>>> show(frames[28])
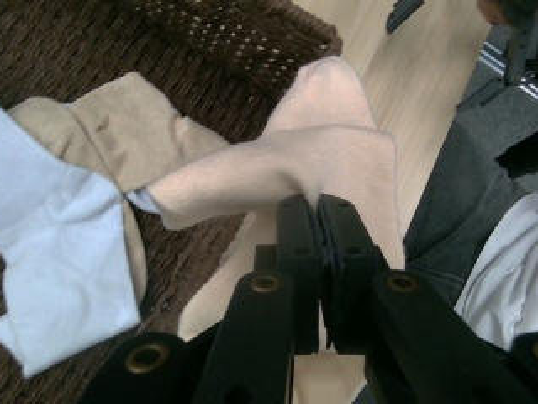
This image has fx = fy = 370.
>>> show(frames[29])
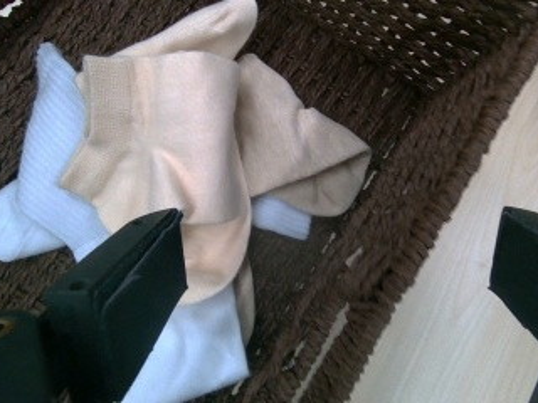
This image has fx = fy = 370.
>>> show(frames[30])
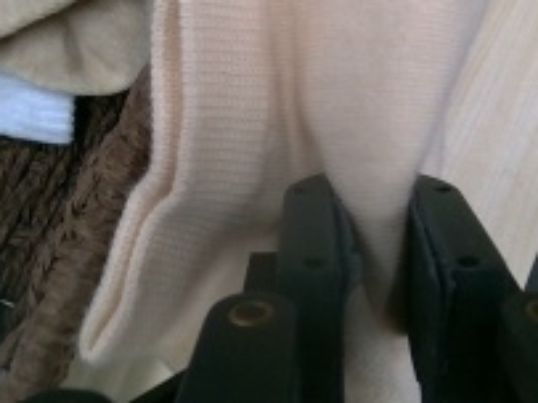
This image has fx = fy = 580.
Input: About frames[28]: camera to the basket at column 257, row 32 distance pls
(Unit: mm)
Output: Its depth is about 244 millimeters.
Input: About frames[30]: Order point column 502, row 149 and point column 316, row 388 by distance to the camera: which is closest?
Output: Point column 316, row 388 sits closer.
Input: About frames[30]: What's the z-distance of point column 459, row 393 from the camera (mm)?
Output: 80 millimeters.
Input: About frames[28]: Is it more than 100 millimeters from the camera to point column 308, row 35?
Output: yes
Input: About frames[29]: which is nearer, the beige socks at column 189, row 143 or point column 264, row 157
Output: The beige socks at column 189, row 143 is nearer.
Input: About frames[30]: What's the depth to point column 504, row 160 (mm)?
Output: Point column 504, row 160 sits about 235 millimeters away.
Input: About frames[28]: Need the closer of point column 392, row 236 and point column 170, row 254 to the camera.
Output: I'd say point column 392, row 236.
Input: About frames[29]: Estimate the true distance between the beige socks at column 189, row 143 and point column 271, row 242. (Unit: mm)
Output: It comes to 83 millimeters.
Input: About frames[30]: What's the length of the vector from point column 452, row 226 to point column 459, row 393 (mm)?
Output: The distance is about 24 millimeters.
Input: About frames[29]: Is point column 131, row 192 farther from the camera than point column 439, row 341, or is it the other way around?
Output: That's point column 439, row 341.
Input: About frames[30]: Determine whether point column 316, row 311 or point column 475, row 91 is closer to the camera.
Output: Pretty sure it's point column 316, row 311.
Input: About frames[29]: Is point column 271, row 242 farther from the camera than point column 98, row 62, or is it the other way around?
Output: Point column 271, row 242, by depth.
